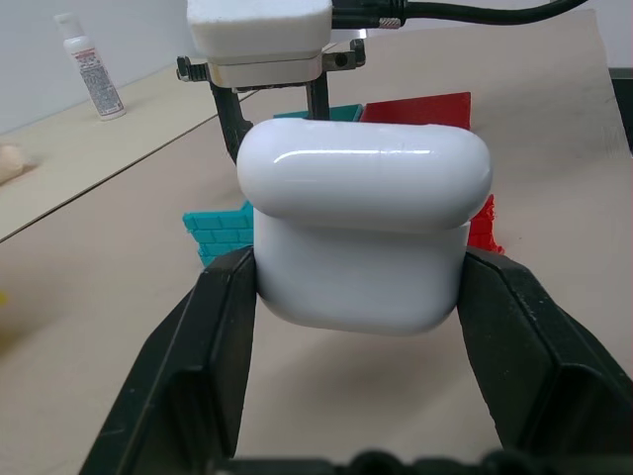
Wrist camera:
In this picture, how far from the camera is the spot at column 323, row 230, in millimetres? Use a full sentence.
The camera is separated from the spot at column 323, row 230 by 85 millimetres.

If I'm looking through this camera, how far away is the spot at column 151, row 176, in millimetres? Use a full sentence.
Looking through the camera, the spot at column 151, row 176 is about 324 millimetres away.

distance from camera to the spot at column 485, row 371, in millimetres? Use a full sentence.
Measured from the camera, the spot at column 485, row 371 is 79 millimetres away.

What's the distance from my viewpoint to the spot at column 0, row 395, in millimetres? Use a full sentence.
The z-distance from the camera to the spot at column 0, row 395 is 155 millimetres.

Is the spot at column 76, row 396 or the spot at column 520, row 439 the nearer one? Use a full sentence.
Of the spot at column 520, row 439 and the spot at column 76, row 396, the one nearer the lens is the spot at column 520, row 439.

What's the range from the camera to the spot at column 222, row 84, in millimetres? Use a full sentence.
Relative to the camera, the spot at column 222, row 84 sits at a depth of 154 millimetres.

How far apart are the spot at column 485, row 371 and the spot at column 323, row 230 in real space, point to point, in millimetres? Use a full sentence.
The 3D distance between the spot at column 485, row 371 and the spot at column 323, row 230 comes to 45 millimetres.

